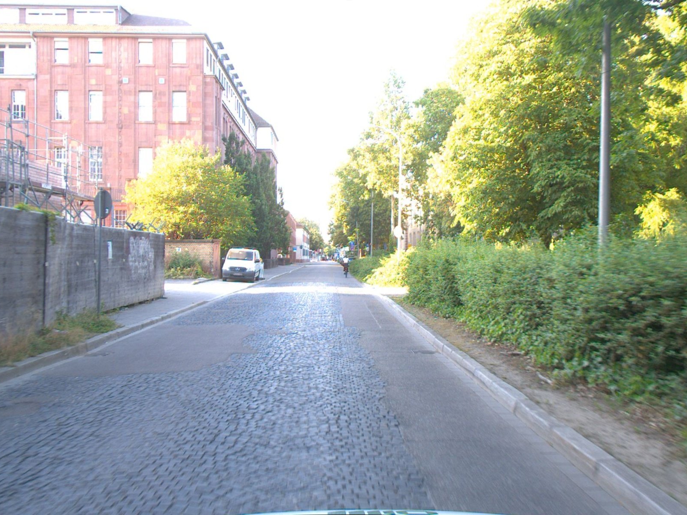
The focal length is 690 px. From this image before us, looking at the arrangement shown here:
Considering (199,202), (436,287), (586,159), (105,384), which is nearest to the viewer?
(105,384)

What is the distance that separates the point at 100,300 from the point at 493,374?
11341mm

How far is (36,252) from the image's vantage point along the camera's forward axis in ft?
38.2

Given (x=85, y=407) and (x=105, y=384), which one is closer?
(x=85, y=407)

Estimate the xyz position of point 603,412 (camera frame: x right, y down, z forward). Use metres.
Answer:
(2.58, 1.47, 6.87)

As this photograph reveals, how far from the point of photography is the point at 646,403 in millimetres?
6578

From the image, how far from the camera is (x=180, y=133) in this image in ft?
179

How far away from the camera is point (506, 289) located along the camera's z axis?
472 inches

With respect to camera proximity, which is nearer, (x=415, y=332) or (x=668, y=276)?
(x=668, y=276)

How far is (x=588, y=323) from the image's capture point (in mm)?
8133

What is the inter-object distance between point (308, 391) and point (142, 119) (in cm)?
5036

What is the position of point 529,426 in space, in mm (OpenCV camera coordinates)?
(1828, 1590, 6824)

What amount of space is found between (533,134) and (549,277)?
49.3ft

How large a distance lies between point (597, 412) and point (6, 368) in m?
7.79

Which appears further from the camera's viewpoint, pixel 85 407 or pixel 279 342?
pixel 279 342

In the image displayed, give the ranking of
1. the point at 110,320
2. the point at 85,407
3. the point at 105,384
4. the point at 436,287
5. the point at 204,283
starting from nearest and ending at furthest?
1. the point at 85,407
2. the point at 105,384
3. the point at 110,320
4. the point at 436,287
5. the point at 204,283

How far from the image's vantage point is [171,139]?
5438 cm

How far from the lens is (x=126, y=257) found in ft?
64.1

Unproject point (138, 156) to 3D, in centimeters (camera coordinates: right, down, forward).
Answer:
(-1610, -753, 5434)

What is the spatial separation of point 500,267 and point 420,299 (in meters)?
8.72

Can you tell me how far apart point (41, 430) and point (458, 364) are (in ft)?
21.0

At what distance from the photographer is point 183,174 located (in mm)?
42794

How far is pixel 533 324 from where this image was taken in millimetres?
10617
